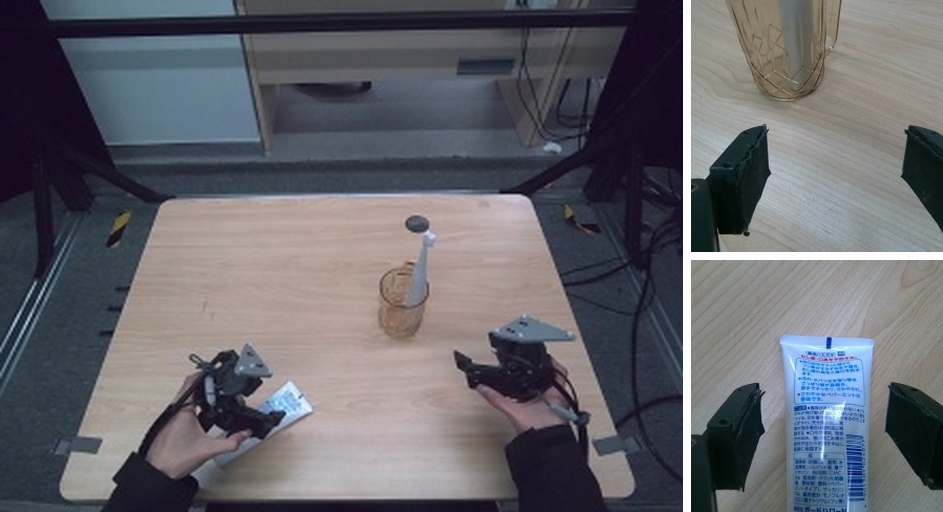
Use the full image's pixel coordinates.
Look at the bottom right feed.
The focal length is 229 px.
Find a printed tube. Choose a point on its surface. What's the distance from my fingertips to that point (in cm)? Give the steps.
Where the fingertips would meet: pixel (819, 401), depth ≈ 11.4 cm
Printed tube: pixel (827, 417), depth ≈ 12.3 cm
Ahead = object depth - fingertip depth = 12.3 - 11.4 = 0.9 cm
Right of the fingertips ≈ 0.5 cm
Down from the fingertips ≈ 1.0 cm
Distance = sqrt(ahead^2 + right^2 + down^2) = sqrt(0.9^2 + 0.5^2 + 1.0^2) = 1.4 cm
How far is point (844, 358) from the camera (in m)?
0.147
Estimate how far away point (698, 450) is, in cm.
6.3
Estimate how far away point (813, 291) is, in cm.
16.8
